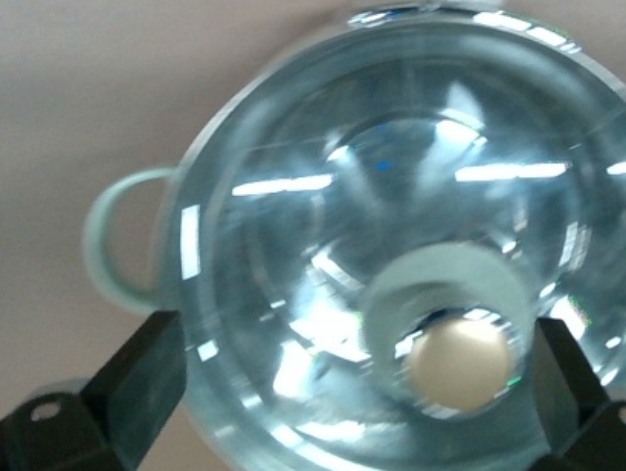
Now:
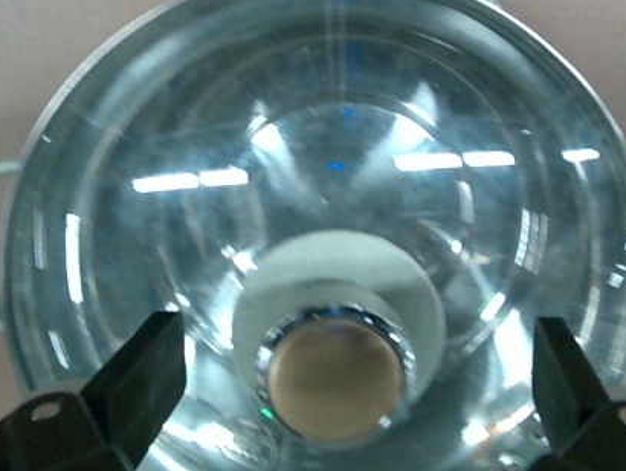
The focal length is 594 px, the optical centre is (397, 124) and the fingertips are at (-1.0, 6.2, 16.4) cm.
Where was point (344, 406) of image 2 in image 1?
[468, 383]
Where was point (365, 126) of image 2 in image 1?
[432, 140]
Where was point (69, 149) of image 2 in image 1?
[211, 167]
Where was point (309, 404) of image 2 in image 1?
[440, 382]
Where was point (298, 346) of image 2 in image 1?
[435, 336]
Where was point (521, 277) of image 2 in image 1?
[564, 278]
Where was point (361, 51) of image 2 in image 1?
[431, 77]
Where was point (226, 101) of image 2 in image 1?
[313, 123]
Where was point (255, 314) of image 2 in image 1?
[387, 309]
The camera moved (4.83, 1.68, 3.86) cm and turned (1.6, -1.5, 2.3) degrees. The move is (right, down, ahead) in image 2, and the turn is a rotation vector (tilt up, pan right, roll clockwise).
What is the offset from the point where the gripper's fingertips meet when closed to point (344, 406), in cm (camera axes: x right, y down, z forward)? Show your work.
Same point in image 1: (468, 383)
Lens distortion: small
With the camera's turn undone = (468, 383) rotated by (-1.6, 1.5, -2.3) degrees = (496, 401)
Disparity in x = 496 - 344 = 152 px
Pixels from centre = 496 - 397 = 99 px
Depth = (focal length × move right - pixels from centre × move ahead) / disparity = (594 × 4.83 - 99 × 3.86) / 152 = (2869.02 - 382.14) / 152 = 2486.88 / 152 = 16.4 cm
Right of the camera = (x - centre x) × depth / focal length = (344 - 397) × 16.4 / 594 = -1.5 cm
Down from the camera = (y - centre y) × depth / focal length = (406 - 124) × 16.4 / 594 = 7.8 cm
From the fingertips = (right, down, depth) - fingertips = (-1.5, 7.8, 16.4) - (-1.0, 6.2, 16.4) = (-0.5, 1.6, 0.0) cm
Between the fingers? maybe
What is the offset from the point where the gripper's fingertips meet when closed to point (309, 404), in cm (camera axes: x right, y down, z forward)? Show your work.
Same point in image 1: (440, 382)
Lens distortion: small
With the camera's turn undone = (440, 382) rotated by (-1.6, 1.5, -2.3) degrees = (467, 400)
Disparity in x = 467 - 309 = 158 px
Pixels from centre = 467 - 397 = 70 px
Depth = (focal length × move right - pixels from centre × move ahead) / disparity = (594 × 4.83 - 70 × 3.86) / 158 = (2869.02 - 270.2) / 158 = 2598.82 / 158 = 16.4 cm
Right of the camera = (x - centre x) × depth / focal length = (309 - 397) × 16.4 / 594 = -2.4 cm
Down from the camera = (y - centre y) × depth / focal length = (404 - 124) × 16.4 / 594 = 7.7 cm
From the fingertips = (right, down, depth) - fingertips = (-2.4, 7.7, 16.4) - (-1.0, 6.2, 16.4) = (-1.4, 1.5, 0.0) cm
Between the fingers? maybe
